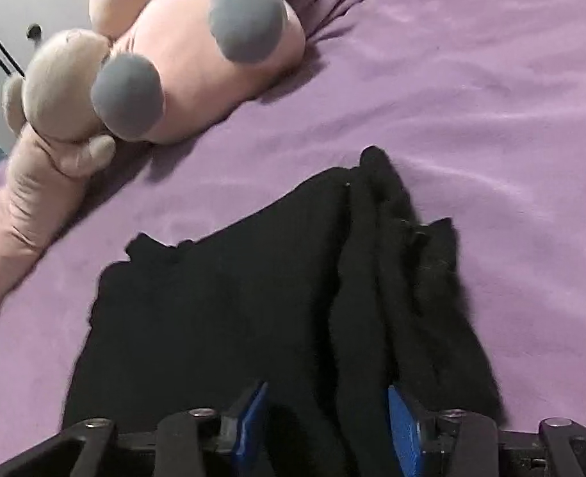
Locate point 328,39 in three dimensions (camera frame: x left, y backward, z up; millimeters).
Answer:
(-43, -595, 265)

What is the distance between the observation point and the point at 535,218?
20.2 cm

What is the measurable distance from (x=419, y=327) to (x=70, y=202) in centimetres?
67.1

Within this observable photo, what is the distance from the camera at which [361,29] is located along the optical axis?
0.565 meters

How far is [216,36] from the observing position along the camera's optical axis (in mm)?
505

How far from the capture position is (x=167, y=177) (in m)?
0.556

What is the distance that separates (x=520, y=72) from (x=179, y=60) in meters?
0.413

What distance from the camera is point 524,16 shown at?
1.169 ft

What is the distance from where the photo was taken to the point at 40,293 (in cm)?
57.4

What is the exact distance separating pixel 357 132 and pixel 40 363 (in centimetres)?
36.7

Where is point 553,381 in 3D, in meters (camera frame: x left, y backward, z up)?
(-0.091, -0.144, -0.049)

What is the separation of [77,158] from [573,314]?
2.136ft

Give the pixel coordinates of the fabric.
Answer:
[318, 308]

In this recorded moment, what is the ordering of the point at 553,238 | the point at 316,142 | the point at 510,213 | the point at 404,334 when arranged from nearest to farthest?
the point at 404,334
the point at 553,238
the point at 510,213
the point at 316,142

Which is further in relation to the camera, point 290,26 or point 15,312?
point 15,312

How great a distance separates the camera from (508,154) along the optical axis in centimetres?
24.1

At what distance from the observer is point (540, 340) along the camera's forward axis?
15.9 cm

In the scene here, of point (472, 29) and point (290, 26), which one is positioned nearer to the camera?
point (472, 29)
